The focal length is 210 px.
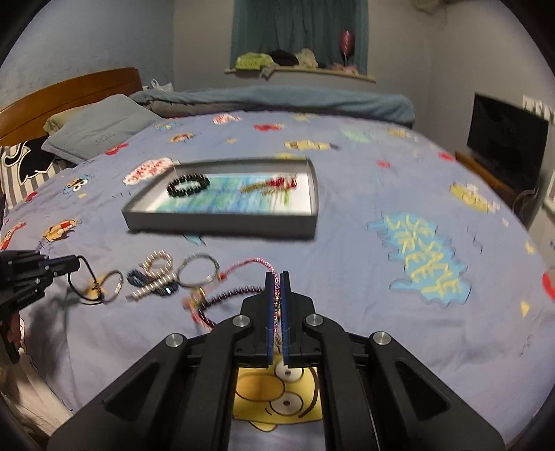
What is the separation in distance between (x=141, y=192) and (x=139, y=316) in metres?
0.241

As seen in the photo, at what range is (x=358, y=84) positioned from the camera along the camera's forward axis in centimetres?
177.5

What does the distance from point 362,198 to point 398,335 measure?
0.236 m

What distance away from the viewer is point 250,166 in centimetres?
40.9

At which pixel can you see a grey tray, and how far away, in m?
[222,224], 0.260 m

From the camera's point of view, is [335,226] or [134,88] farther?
[134,88]

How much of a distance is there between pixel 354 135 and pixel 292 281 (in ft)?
2.204

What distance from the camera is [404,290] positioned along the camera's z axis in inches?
7.52

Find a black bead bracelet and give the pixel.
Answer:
(188,185)

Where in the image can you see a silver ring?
[181,270]

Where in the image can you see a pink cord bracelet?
[261,261]

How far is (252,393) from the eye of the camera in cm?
12.4

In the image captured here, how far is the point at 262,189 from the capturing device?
0.366m

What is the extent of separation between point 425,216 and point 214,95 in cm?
126.3

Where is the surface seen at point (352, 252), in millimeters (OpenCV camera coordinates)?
(92, 29, 239)

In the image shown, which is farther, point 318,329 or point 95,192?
point 95,192

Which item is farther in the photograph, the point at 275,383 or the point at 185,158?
the point at 185,158

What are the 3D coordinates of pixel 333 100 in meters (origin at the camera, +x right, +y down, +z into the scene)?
(0.322, -0.700, 0.998)

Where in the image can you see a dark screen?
(506, 153)

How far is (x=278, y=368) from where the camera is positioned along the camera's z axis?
0.142m

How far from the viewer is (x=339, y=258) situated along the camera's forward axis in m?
0.232

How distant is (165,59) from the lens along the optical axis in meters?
1.574
